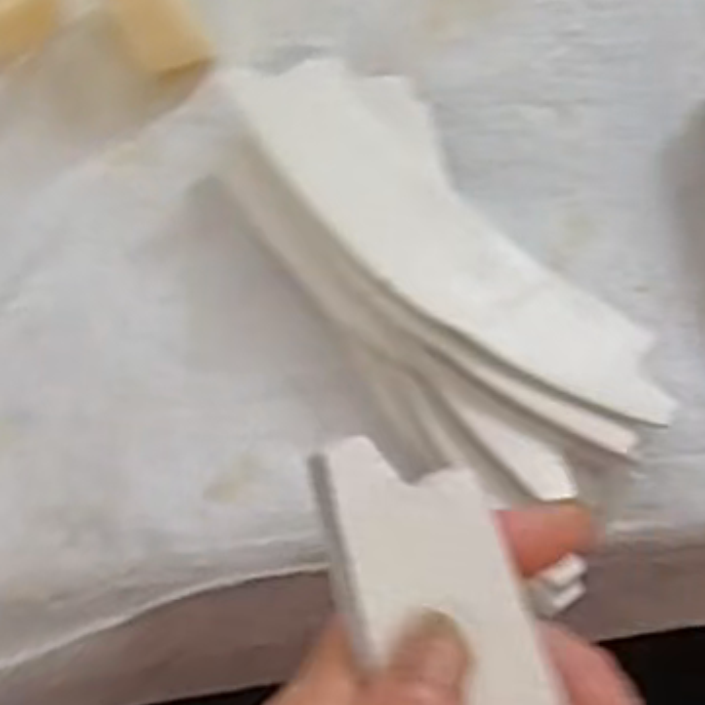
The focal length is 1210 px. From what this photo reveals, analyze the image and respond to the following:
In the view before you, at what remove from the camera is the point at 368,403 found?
1.176 ft

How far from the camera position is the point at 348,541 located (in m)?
0.222

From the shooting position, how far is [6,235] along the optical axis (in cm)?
39.2

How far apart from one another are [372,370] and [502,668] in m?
0.134

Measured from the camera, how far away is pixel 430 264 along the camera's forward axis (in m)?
0.339

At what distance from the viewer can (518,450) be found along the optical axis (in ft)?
1.074

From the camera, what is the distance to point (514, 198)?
0.380 m

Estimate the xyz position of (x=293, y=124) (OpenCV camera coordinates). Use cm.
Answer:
(-1.6, -6.6, 35.3)

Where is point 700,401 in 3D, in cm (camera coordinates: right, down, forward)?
(10.2, 1.4, 34.5)

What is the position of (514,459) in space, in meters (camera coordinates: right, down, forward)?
(0.044, 0.029, 0.327)

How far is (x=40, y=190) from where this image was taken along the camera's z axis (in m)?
0.397

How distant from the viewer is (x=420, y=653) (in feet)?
0.720

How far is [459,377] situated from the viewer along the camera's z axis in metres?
0.330
